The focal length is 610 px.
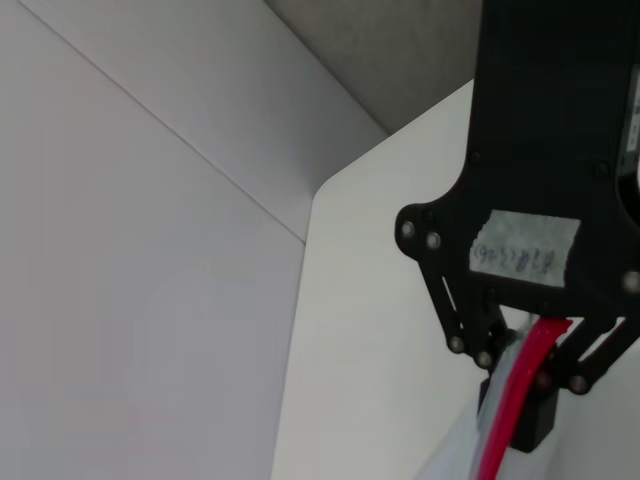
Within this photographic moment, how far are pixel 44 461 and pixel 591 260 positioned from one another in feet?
1.105

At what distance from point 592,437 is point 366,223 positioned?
0.330 m

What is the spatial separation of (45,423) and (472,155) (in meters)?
0.326

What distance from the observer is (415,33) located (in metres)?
0.818

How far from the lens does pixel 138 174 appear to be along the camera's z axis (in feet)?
1.682

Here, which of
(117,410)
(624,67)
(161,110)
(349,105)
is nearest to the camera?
(624,67)

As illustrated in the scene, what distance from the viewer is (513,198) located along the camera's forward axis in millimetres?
148

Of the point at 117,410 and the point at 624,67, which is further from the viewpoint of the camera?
the point at 117,410

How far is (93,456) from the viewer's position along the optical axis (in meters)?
0.387

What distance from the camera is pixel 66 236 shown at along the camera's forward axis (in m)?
0.436

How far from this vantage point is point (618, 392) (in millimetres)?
309

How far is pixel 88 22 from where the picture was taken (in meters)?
0.534

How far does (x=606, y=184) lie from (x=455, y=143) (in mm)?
443

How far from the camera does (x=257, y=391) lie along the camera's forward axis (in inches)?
20.57

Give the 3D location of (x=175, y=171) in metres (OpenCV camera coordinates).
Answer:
(-0.124, -0.064, 0.548)

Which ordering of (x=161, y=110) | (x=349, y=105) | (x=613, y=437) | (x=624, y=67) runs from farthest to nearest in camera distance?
1. (x=349, y=105)
2. (x=161, y=110)
3. (x=613, y=437)
4. (x=624, y=67)

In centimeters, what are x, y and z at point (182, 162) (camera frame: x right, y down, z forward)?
(-12.0, -7.4, 56.0)

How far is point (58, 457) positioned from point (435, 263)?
0.303 meters

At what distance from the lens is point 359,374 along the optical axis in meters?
0.473

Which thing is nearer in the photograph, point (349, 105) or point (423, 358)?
point (423, 358)

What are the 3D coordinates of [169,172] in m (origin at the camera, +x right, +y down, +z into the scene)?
(-0.127, -0.062, 0.542)

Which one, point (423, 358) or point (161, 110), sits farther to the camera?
point (161, 110)

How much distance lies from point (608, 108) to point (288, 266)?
0.505 m
